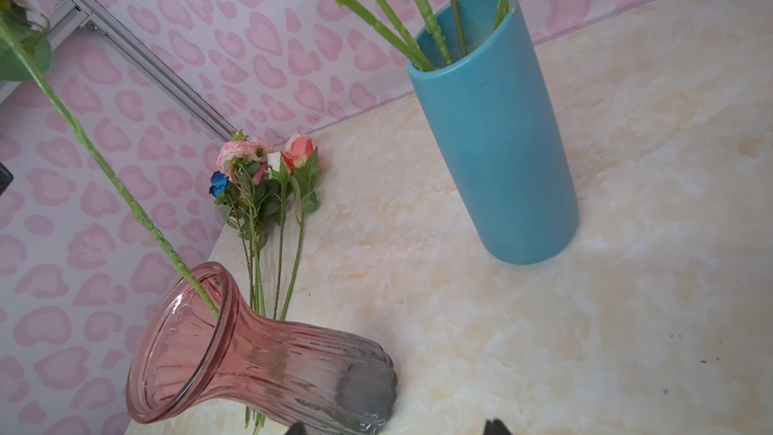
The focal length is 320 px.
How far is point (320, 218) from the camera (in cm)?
56.5
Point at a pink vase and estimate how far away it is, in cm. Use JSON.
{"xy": [312, 375], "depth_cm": 26.8}
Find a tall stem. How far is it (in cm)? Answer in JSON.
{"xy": [454, 5], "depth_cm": 20.7}
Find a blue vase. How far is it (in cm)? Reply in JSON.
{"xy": [486, 103], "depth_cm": 19.1}
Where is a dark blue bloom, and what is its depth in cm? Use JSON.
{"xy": [220, 181], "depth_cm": 67.1}
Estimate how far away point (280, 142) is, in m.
0.846
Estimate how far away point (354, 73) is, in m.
0.624
